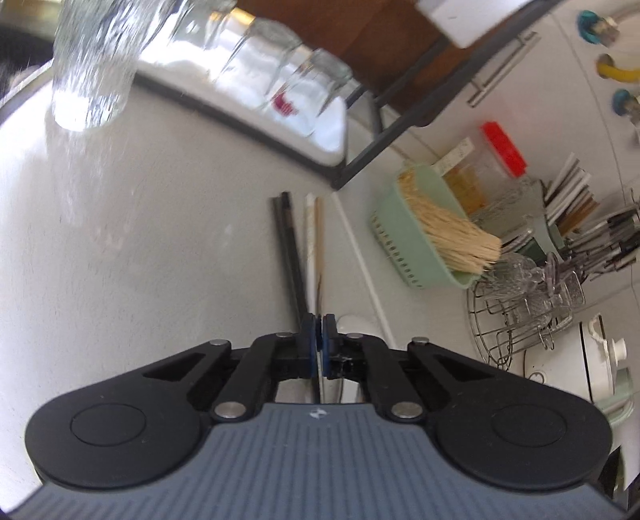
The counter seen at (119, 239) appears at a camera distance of 16.7cm.
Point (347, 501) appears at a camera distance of 3.5cm.
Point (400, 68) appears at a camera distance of 28.2cm.
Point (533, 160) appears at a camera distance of 41.8cm.
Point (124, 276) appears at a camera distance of 16.0cm.
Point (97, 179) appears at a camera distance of 16.9cm.
